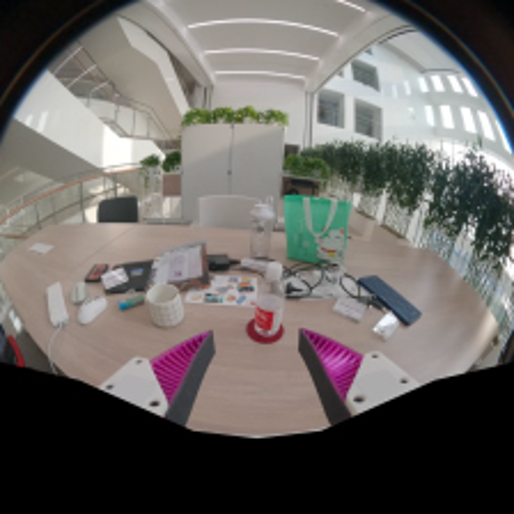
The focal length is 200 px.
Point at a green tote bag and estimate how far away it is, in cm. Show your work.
Pixel: (317, 228)
Edge pixels: (285, 229), (345, 229)
Size in pixels = 345 − 285 = 60 px
True size ≈ 22.4 cm
Distance = focal length × true size / size in pixels = 200 × 22.4 / 60 = 74.7 cm
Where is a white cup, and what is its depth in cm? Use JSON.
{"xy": [173, 310], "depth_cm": 40.7}
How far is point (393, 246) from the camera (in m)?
1.050
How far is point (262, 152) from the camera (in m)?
2.554
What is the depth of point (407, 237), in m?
2.381
